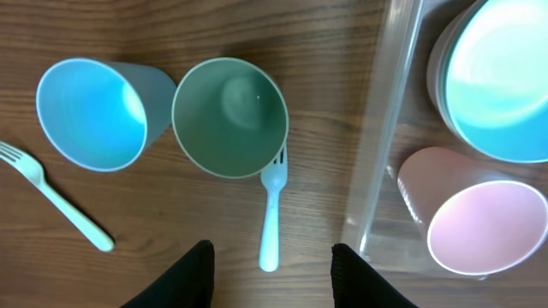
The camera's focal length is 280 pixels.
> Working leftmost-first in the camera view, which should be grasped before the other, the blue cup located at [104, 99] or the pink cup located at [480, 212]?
the blue cup
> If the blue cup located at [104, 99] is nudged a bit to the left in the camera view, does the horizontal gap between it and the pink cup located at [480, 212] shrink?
no
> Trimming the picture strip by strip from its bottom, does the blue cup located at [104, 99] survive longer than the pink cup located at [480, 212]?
yes
